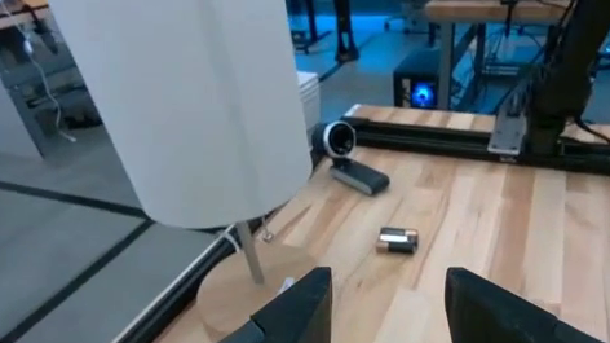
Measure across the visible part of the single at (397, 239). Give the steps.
True size: about 5.1 cm
Opposite edges: (378, 238), (418, 241)
Size in pixels = sqrt((418 - 378)^2 + (241 - 238)^2) = 40 px
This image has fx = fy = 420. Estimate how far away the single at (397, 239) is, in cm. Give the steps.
Depth = focal length * true size / size in pixels = 420 * 5.1 / 40 = 53.5 cm
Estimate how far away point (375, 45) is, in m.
4.284
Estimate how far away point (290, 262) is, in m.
0.490
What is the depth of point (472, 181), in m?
0.661
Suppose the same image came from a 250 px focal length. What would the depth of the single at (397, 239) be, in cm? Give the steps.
Depth = focal length * true size / size in pixels = 250 * 5.1 / 40 = 31.9 cm
